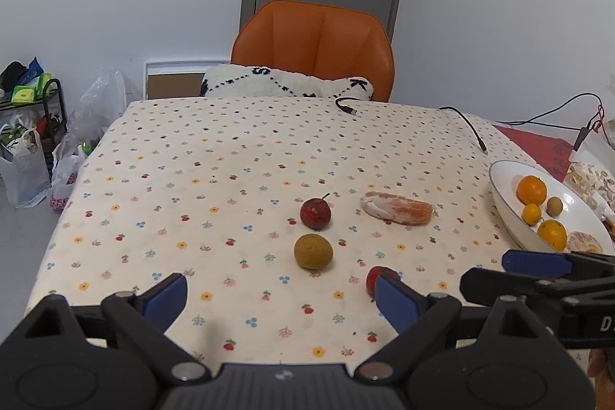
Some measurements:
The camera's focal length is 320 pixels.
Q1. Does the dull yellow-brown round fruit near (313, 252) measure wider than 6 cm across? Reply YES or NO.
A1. NO

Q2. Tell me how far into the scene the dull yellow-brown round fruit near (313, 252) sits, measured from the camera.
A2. About 21.7 cm

